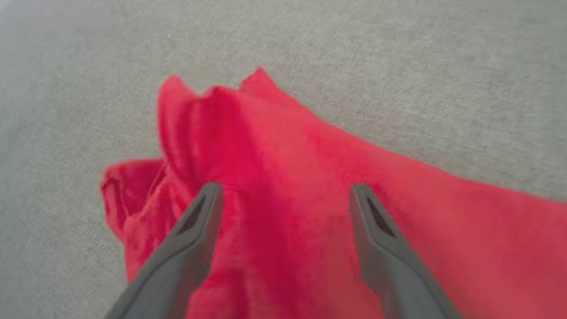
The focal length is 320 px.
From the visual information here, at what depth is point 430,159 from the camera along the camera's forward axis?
0.164 metres

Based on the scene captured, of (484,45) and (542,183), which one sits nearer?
(542,183)

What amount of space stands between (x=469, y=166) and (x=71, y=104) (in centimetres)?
29.0

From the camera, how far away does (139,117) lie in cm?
23.1

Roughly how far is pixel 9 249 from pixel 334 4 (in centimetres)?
29.5

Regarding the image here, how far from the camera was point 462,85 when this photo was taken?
0.580 ft

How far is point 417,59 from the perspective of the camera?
0.191 m

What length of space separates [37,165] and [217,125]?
0.611ft

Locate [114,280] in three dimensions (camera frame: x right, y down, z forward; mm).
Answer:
(-97, 69, 189)

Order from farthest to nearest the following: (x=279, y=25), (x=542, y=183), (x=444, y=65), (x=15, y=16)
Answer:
(x=15, y=16), (x=279, y=25), (x=444, y=65), (x=542, y=183)

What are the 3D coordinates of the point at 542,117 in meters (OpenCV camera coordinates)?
(0.131, -0.021, 0.159)

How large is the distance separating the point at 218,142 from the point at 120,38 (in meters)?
0.207

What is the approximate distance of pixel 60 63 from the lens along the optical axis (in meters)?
0.294

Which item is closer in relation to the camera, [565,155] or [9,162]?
[565,155]

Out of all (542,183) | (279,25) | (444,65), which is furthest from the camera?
(279,25)

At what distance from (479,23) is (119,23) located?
0.302m

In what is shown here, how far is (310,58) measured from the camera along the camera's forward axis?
213 millimetres

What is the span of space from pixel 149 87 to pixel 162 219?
13.6cm

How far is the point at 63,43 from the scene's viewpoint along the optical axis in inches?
12.26

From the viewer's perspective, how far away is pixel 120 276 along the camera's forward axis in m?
0.188

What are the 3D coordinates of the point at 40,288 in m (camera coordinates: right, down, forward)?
(-0.155, 0.082, 0.206)

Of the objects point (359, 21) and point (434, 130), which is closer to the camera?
point (434, 130)

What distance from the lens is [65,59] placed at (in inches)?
11.61
